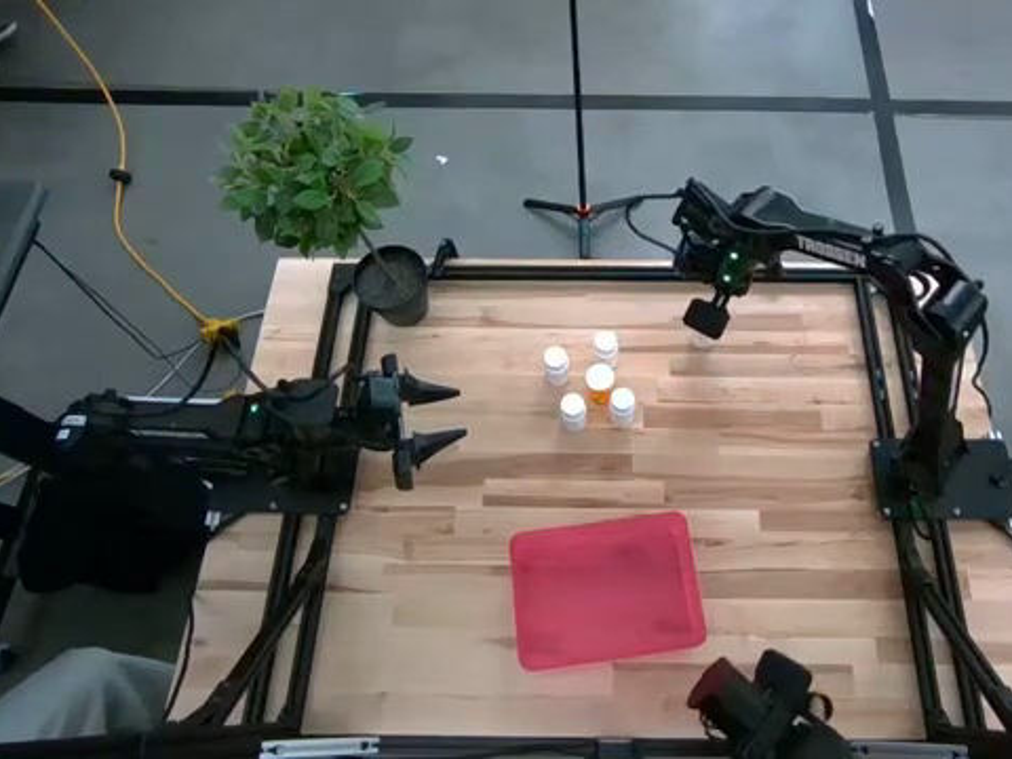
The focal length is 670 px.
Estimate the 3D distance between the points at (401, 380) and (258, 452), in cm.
19.4
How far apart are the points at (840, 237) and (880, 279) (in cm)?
6.6
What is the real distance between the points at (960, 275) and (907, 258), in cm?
7.2
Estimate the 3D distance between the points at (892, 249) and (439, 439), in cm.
58.6
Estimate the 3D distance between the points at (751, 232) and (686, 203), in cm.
12.1
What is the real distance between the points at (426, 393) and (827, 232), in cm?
55.1
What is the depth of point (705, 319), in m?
0.971
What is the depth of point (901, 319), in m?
0.738
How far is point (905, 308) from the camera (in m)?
0.727
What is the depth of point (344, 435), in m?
0.839
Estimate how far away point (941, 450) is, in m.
0.889
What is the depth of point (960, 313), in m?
0.715
